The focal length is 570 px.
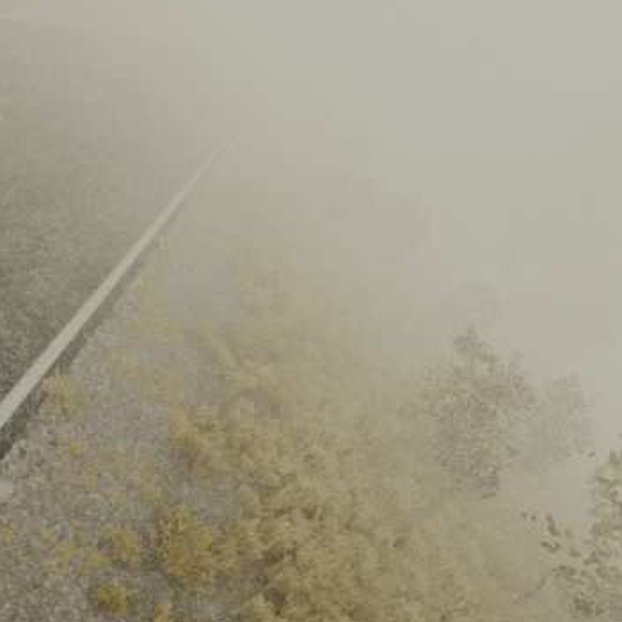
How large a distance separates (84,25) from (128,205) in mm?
17305

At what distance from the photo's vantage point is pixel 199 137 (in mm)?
23264

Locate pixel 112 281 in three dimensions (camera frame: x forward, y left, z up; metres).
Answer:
(9.52, 3.42, 0.49)

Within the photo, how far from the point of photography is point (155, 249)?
12.2 meters

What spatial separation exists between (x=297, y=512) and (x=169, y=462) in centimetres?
208

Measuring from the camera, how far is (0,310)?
22.4 feet

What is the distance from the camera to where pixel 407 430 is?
13296mm

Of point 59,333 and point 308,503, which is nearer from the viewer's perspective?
point 59,333

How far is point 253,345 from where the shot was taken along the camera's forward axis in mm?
11659

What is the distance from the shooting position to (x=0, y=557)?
14.9ft

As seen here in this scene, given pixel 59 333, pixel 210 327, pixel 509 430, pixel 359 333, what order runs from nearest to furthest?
pixel 59 333, pixel 210 327, pixel 509 430, pixel 359 333

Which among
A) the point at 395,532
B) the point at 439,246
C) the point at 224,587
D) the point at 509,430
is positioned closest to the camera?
the point at 224,587

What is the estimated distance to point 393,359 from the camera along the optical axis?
18.1 meters

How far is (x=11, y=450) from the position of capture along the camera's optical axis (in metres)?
5.52

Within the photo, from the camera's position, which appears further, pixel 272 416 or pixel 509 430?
pixel 509 430

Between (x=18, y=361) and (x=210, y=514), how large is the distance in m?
3.05

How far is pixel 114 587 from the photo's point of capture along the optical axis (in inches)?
194

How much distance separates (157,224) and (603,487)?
1003 cm

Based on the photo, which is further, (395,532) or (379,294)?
(379,294)

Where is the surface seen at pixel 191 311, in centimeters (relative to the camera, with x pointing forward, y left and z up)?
(1114, 241, -4)
